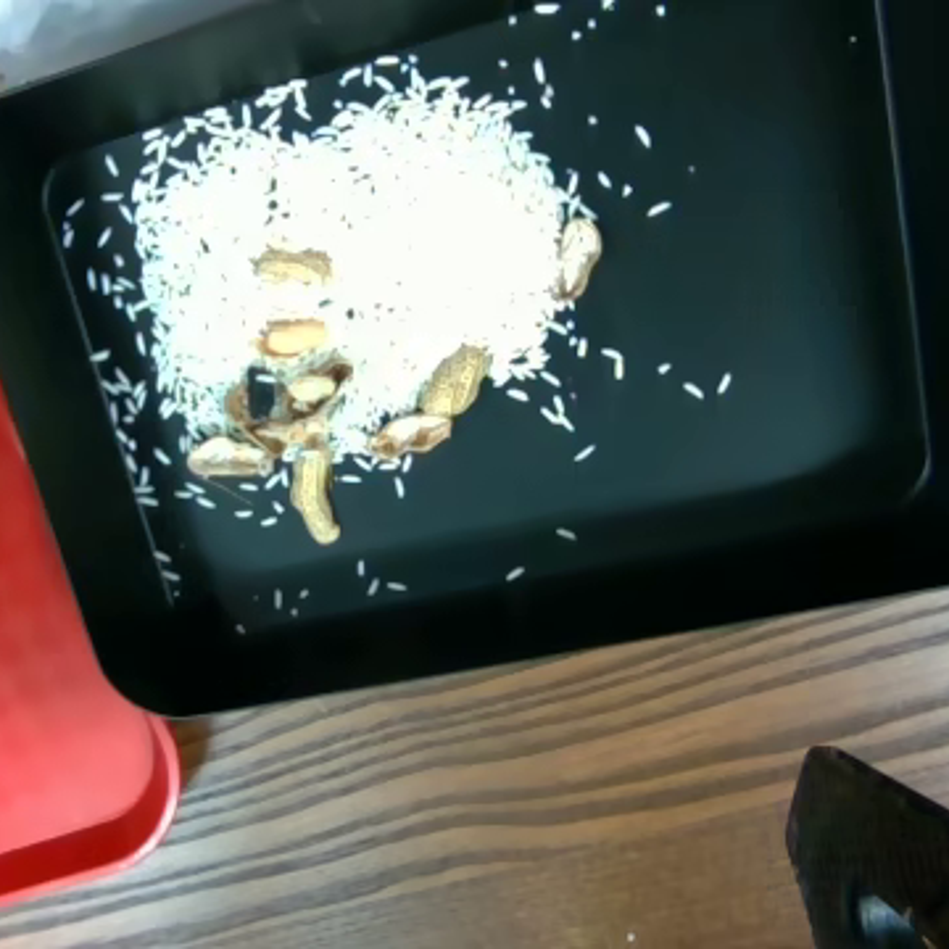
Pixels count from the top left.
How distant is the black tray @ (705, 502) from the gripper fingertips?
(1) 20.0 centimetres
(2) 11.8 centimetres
(1)
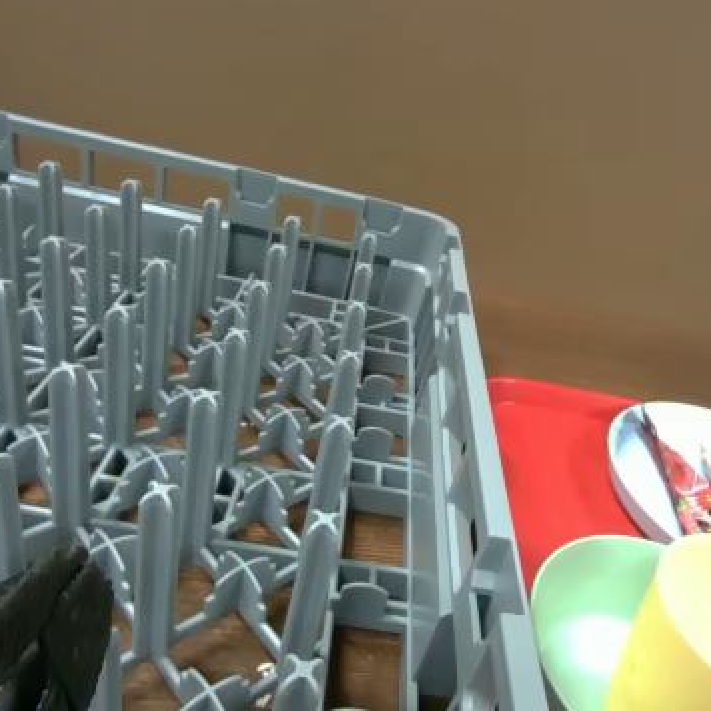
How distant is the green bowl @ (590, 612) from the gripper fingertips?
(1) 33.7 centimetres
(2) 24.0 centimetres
(2)
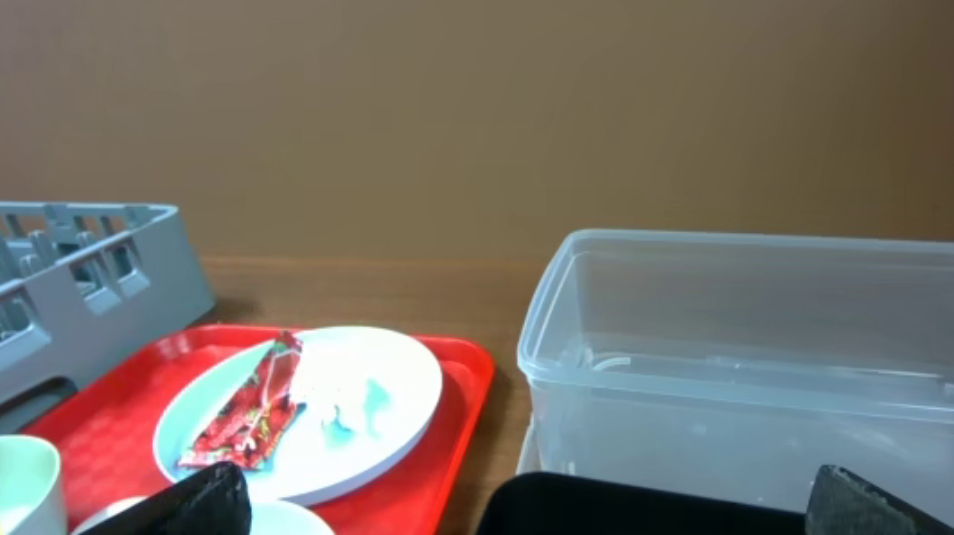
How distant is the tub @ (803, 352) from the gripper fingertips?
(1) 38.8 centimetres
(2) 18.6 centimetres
(1)
